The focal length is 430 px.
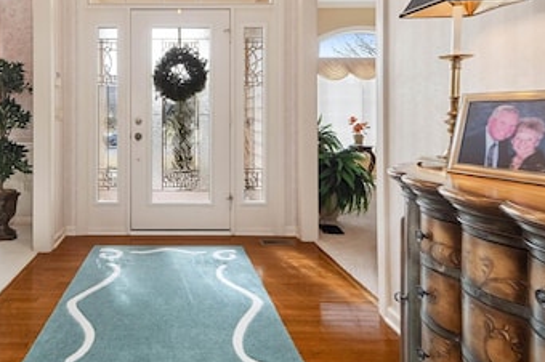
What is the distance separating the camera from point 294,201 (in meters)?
4.29

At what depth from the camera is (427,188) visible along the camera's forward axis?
1.32 meters

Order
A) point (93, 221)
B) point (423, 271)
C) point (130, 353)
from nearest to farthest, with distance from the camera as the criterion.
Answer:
1. point (423, 271)
2. point (130, 353)
3. point (93, 221)

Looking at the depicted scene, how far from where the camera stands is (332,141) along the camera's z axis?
15.7 ft

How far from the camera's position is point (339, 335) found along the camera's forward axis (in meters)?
2.46

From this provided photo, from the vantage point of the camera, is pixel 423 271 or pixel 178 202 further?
pixel 178 202

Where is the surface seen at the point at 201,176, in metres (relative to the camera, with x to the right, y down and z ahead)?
(-0.71, -0.05, 4.12)

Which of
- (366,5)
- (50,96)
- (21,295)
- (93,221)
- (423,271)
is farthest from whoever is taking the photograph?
(366,5)

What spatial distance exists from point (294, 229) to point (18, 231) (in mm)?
2640

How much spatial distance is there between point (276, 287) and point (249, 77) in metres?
2.02

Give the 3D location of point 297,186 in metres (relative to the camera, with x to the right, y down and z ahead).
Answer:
(0.19, 0.03, 4.23)

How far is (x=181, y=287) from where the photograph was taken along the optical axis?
286cm

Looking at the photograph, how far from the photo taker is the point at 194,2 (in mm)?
3847

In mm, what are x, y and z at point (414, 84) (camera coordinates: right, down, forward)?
(697, -508, 2341)

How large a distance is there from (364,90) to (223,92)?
4213 mm

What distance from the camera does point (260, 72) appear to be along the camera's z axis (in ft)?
13.5

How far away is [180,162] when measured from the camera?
4050 mm

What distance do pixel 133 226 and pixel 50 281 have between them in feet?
4.05

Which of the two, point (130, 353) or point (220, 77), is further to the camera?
point (220, 77)

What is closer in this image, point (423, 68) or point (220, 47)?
point (423, 68)

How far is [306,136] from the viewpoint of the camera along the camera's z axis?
13.5ft

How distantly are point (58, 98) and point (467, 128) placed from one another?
326 centimetres

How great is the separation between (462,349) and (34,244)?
3242 mm
